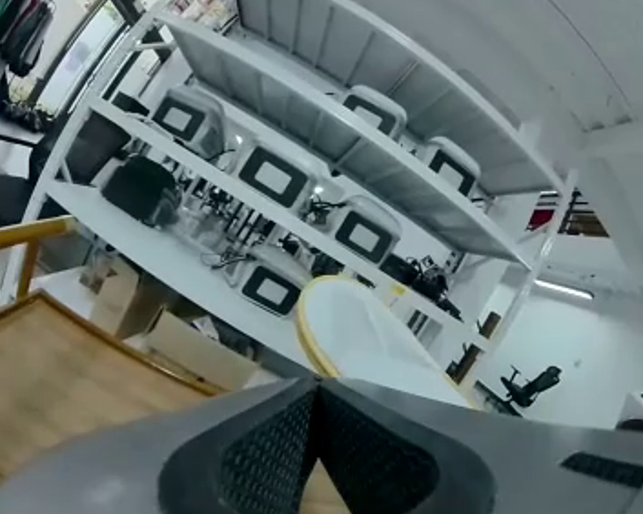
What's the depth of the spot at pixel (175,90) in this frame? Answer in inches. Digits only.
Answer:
39.0
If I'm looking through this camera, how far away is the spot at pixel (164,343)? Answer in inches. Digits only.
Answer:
36.1
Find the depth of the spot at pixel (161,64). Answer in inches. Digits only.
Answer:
184.8
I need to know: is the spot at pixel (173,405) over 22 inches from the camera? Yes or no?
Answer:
no
